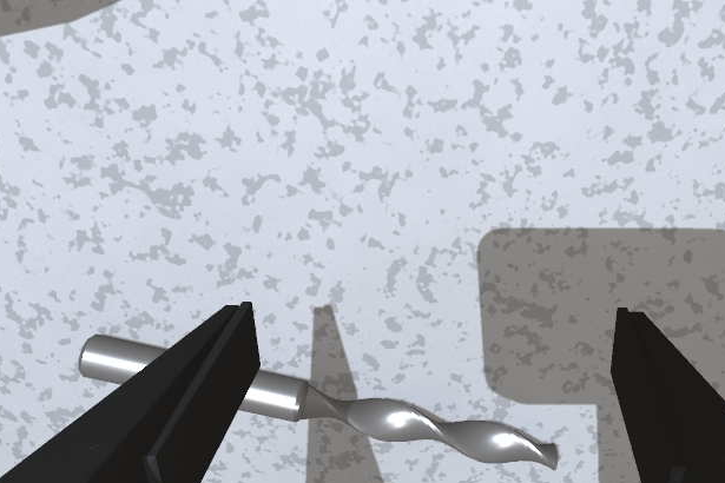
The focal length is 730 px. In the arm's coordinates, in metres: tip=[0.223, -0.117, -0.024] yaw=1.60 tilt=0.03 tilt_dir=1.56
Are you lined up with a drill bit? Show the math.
Drill bit: pixel (315, 404)
Where the gripper would land: (440, 243)
Error right in the picture ≈ -0.030 m
Error up in the picture ≈ -0.038 m
Picture right, in the arm's axes = (cos(yaw), sin(yaw)) = (cos(1.60), sin(1.60)) = (-0.029, 1.000)
Picture up, in the arm's axes = (-sin(yaw), cos(yaw)) = (-1.000, -0.029)
Move = error right · picture right + error up · picture up = -0.030 · (-0.029, 1.000) + (-0.038) · (-1.000, -0.029) = (0.039, -0.029) m
Goal = tip + move = (0.223, -0.117) + (0.039, -0.029) = (0.262, -0.146) m
Length of the move = √(0.039² + (-0.029)²) = 0.049 m
Lined up (within 0.02 m)? 0.049 ≥ 0.02, so no
